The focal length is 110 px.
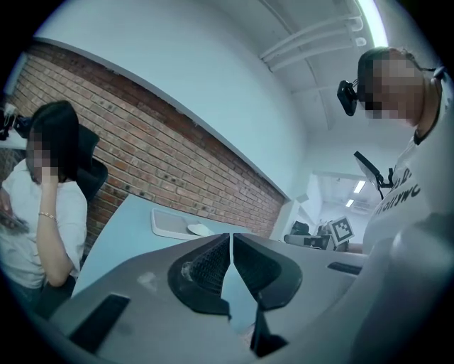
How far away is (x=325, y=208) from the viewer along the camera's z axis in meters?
4.660

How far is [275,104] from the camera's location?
1.157 metres

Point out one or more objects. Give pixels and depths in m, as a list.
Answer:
- tray (171, 225): 0.463 m

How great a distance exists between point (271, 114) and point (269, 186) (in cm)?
98.4

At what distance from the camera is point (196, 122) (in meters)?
0.788

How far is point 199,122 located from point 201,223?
0.767 meters

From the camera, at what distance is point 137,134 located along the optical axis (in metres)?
0.558

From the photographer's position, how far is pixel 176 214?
0.643m

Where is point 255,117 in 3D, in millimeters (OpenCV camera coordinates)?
(267, -649, 978)

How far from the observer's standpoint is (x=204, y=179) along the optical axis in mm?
908

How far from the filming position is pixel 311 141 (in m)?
1.964

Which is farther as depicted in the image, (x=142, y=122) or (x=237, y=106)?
(x=237, y=106)

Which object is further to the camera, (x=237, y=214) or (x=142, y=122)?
(x=237, y=214)

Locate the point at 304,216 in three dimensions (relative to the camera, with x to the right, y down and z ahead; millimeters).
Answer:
(2442, 1135, 2973)

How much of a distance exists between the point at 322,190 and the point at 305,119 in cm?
366.6

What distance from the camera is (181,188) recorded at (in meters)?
0.802

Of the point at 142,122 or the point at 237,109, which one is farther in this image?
the point at 237,109

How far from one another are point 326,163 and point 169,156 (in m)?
2.474
